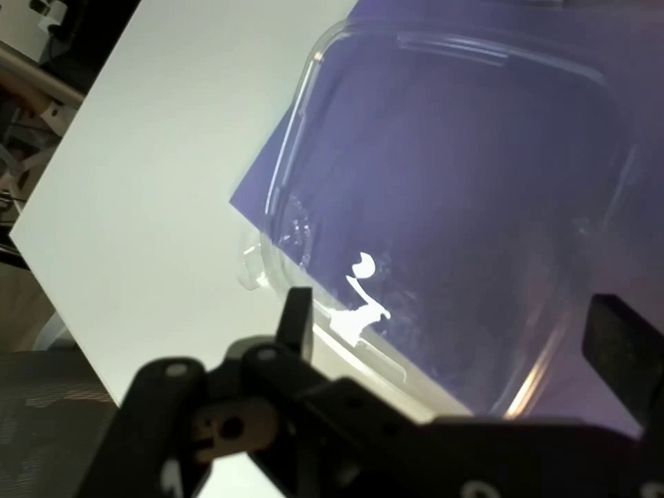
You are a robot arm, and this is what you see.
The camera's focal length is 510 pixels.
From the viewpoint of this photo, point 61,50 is 146 centimetres away.
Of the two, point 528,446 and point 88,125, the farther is point 88,125.
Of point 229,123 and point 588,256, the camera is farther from point 229,123.
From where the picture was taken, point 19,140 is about 186 centimetres away.
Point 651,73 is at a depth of 20 centimetres.
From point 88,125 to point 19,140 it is 158 centimetres.
